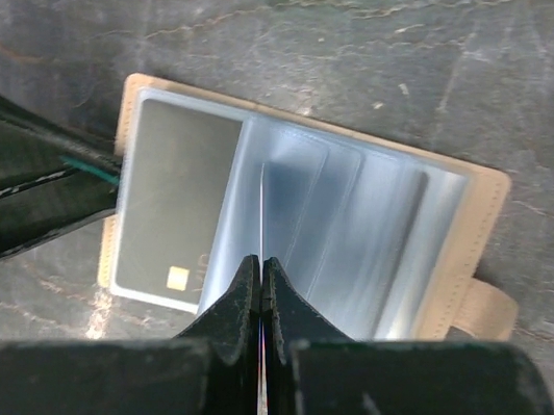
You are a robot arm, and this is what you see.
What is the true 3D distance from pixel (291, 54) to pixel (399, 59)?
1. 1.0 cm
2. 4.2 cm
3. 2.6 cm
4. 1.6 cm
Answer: 2
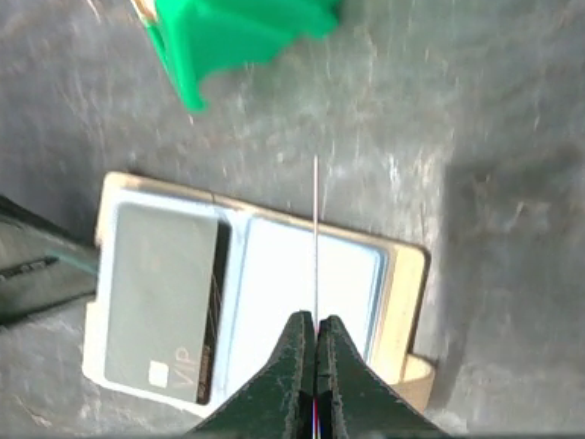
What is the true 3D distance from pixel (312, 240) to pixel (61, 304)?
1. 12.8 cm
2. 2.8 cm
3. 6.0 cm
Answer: 1
